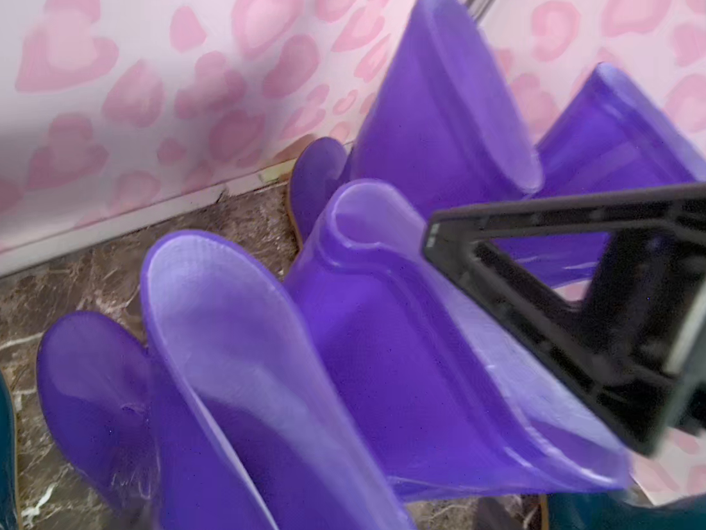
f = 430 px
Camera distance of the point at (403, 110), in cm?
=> around 30.6 cm
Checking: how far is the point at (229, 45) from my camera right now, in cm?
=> around 37.4 cm
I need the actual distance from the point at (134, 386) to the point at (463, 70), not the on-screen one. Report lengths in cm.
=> around 29.6 cm
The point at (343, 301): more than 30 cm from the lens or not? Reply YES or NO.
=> NO
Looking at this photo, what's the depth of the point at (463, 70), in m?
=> around 0.273 m
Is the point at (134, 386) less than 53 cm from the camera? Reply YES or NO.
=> YES
